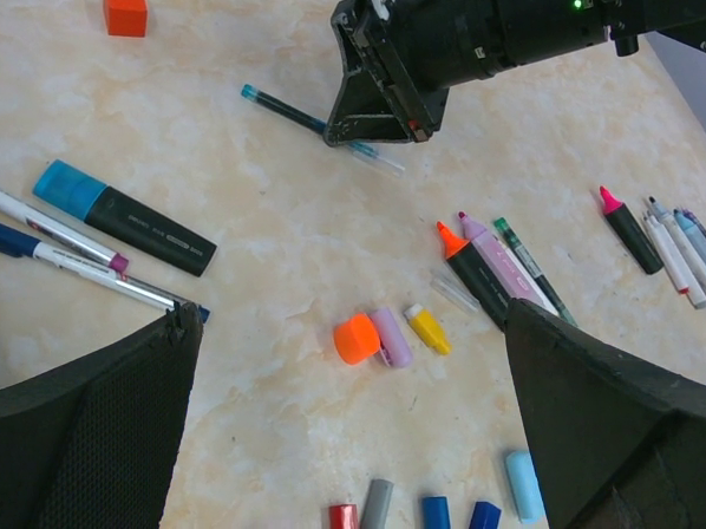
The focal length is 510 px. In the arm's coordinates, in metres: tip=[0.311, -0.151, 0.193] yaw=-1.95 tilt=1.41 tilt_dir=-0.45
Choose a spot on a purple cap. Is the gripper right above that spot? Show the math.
Purple cap: at (394, 351)
Spot straight below the gripper: (234, 423)
Gap right in the image ≈ 0.093 m
Gap up in the image ≈ 0.049 m
Image right, in the arm's axes = (cos(yaw), sin(yaw)) = (cos(-1.95), sin(-1.95)) = (-0.370, -0.929)
Image up, in the arm's axes = (-sin(yaw), cos(yaw)) = (0.929, -0.370)
Move = gap right × image right + gap up × image up = 0.093 × (-0.370, -0.929) + 0.049 × (0.929, -0.370) = (0.011, -0.105) m
Goal = tip + move = (0.311, -0.151) + (0.011, -0.105) = (0.322, -0.256) m
Length of the move = √(0.011² + (-0.105)²) = 0.106 m
Lined up (within 0.02 m)? 0.106 ≥ 0.02, so no
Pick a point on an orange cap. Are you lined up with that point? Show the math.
Orange cap: at (357, 337)
Spot straight below the gripper: (234, 423)
Gap right in the image ≈ 0.063 m
Gap up in the image ≈ 0.051 m
Image right, in the arm's axes = (cos(yaw), sin(yaw)) = (cos(-1.95), sin(-1.95)) = (-0.370, -0.929)
Image up, in the arm's axes = (-sin(yaw), cos(yaw)) = (0.929, -0.370)
Move = gap right × image right + gap up × image up = 0.063 × (-0.370, -0.929) + 0.051 × (0.929, -0.370) = (0.024, -0.077) m
Goal = tip + move = (0.311, -0.151) + (0.024, -0.077) = (0.335, -0.228) m
Length of the move = √(0.024² + (-0.077)²) = 0.081 m
Lined up (within 0.02 m)? 0.081 ≥ 0.02, so no
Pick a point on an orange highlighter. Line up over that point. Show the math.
Orange highlighter: at (464, 260)
Spot straight below the gripper: (234, 423)
Gap right in the image ≈ 0.157 m
Gap up in the image ≈ 0.129 m
Image right, in the arm's axes = (cos(yaw), sin(yaw)) = (cos(-1.95), sin(-1.95)) = (-0.370, -0.929)
Image up, in the arm's axes = (-sin(yaw), cos(yaw)) = (0.929, -0.370)
Move = gap right × image right + gap up × image up = 0.157 × (-0.370, -0.929) + 0.129 × (0.929, -0.370) = (0.062, -0.194) m
Goal = tip + move = (0.311, -0.151) + (0.062, -0.194) = (0.373, -0.345) m
Length of the move = √(0.062² + (-0.194)²) = 0.204 m
Lined up before the move (within 0.02 m)? 0.204 ≥ 0.02, so no
